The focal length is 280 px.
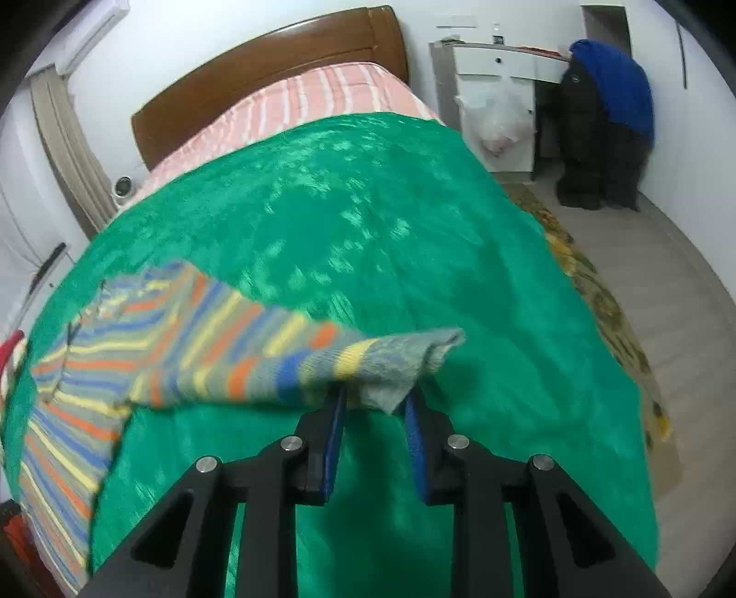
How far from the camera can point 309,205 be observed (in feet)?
0.929

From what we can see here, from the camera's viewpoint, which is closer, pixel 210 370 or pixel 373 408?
pixel 373 408

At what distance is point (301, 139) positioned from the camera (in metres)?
0.560

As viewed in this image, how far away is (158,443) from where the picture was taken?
0.453ft

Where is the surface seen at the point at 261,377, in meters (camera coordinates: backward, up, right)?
(-0.141, -0.033, -0.060)

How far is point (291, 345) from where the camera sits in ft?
0.537

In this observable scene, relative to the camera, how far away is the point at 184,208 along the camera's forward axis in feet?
1.545

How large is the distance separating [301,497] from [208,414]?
0.117 metres

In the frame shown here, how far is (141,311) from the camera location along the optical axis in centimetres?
24.9

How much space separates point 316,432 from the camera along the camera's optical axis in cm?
8.3

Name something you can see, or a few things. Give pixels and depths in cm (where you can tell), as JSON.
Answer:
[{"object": "plastic bag", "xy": [497, 119], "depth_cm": 93.1}, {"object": "white cabinet", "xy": [497, 69]}, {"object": "blanket", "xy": [368, 230], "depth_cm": 23.6}, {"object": "sweater", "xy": [138, 359], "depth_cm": 19.8}, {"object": "wooden headboard", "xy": [267, 78]}, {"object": "floral rug", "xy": [612, 313], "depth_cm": 69.3}]

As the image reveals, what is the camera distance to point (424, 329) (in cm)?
16.3

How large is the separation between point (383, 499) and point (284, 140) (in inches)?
30.90

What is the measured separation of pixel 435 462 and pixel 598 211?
161.3 centimetres

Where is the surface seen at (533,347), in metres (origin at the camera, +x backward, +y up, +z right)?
(-0.160, -0.020, 0.103)

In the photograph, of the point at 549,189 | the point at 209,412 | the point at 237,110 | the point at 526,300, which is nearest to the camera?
the point at 209,412

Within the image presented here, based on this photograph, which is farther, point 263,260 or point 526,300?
point 263,260

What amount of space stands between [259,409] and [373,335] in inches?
3.08
